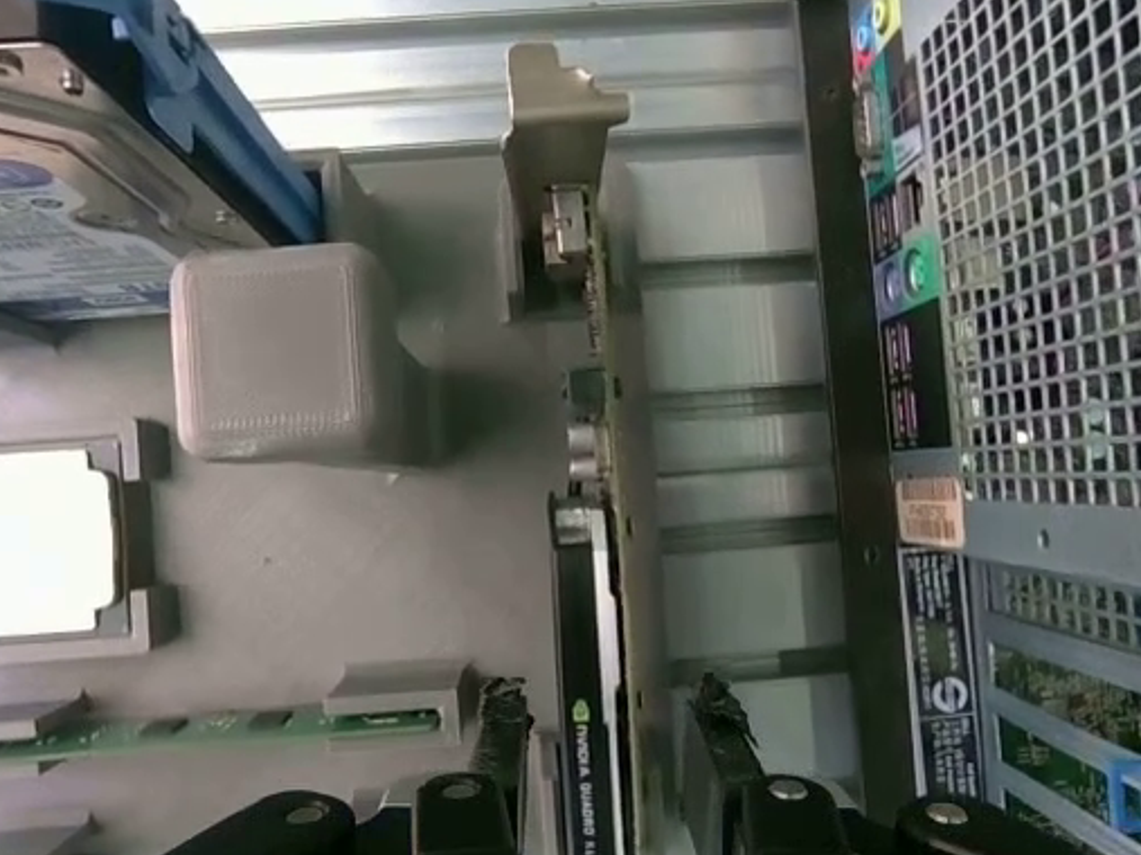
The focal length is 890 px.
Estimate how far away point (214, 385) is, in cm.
11.8
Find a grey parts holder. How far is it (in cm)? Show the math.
Pixel: (131, 617)
Opposite edges: (48, 430), (61, 660)
Size in pixels = sqrt((61 - 48)**2 + (660 - 430)**2) = 230 px
True size ~ 6.3 cm
Depth = focal length * true size / size in pixels = 890 * 6.3 / 230 = 24.4 cm
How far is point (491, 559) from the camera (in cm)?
25.9
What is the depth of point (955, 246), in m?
0.204
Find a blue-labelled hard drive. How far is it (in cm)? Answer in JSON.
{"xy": [57, 140], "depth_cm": 13.4}
